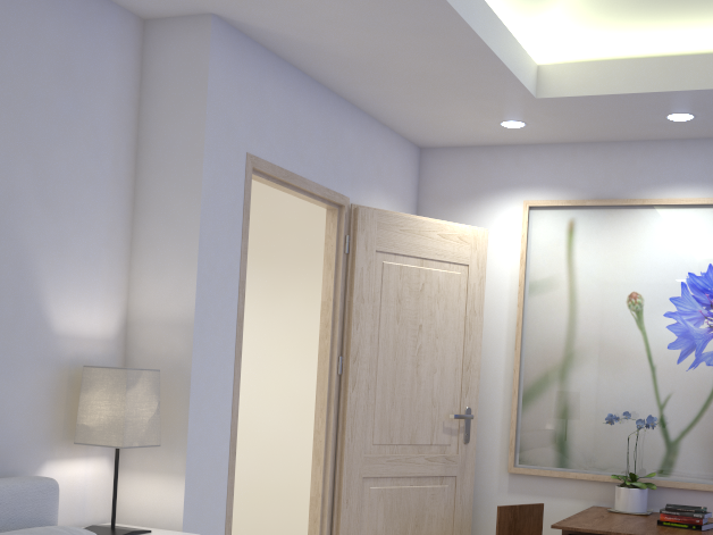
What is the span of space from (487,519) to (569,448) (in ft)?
1.97

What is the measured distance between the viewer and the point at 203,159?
3.80 m

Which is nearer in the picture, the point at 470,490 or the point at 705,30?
the point at 705,30

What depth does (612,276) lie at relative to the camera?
17.0 ft

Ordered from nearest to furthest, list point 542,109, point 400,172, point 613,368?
point 542,109 < point 613,368 < point 400,172

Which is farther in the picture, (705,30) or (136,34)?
(705,30)

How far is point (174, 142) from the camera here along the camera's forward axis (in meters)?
3.86

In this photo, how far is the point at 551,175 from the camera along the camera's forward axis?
5406mm

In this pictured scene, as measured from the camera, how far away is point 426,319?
16.7 ft

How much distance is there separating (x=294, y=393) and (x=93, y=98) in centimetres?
261

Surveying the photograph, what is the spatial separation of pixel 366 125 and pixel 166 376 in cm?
188

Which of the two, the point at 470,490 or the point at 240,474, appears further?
the point at 240,474

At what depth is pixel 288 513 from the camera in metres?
5.81

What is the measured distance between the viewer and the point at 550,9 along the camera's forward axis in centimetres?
449

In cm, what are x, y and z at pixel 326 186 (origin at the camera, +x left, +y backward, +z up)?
(14, -470, 36)

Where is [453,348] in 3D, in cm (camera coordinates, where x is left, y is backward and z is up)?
(-50, -518, -42)

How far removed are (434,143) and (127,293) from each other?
7.57ft

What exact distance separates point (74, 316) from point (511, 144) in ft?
9.11

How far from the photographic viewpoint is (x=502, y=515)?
4773mm

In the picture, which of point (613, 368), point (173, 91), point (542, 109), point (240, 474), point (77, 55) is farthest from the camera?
point (240, 474)

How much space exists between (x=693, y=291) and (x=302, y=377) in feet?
7.40

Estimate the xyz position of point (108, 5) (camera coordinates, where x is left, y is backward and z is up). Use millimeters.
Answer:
(887, -3800, 932)

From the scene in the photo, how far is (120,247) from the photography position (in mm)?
3839
